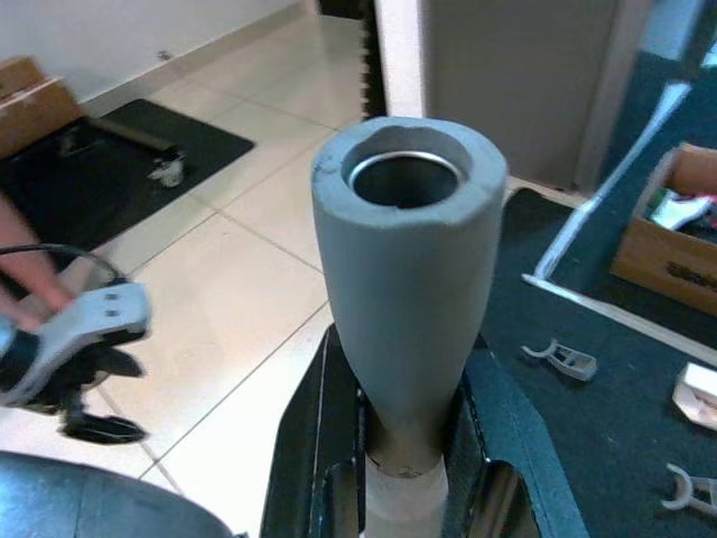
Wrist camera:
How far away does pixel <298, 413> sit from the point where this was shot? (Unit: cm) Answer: Approx. 7 cm
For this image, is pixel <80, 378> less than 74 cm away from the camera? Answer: Yes
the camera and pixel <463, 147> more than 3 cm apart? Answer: Yes
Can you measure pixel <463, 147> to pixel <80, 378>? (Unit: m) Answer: Approx. 0.39 m
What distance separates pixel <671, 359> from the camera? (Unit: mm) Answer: Approx. 890 mm
